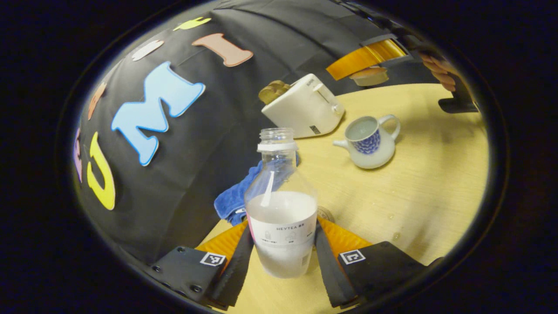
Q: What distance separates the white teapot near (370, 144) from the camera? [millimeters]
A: 169 mm
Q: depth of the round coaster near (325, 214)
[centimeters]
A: 20.0 cm
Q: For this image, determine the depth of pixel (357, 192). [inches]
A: 7.6 in
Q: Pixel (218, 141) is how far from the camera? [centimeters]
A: 40.7 cm
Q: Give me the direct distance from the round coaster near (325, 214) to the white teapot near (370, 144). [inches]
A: 5.6 in
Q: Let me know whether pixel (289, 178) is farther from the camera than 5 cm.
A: yes
